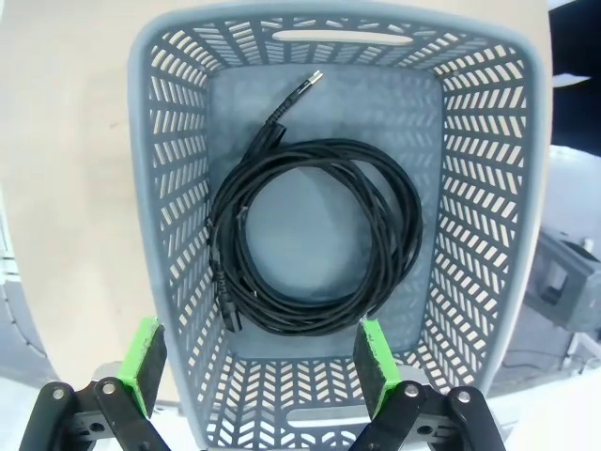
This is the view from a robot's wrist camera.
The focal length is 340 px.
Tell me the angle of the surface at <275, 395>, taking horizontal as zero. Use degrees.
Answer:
87°
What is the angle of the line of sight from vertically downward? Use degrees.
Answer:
17°
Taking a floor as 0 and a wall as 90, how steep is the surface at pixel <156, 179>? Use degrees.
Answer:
88°
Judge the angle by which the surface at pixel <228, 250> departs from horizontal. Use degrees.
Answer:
58°
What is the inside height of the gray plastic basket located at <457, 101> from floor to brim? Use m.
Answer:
0.123 m
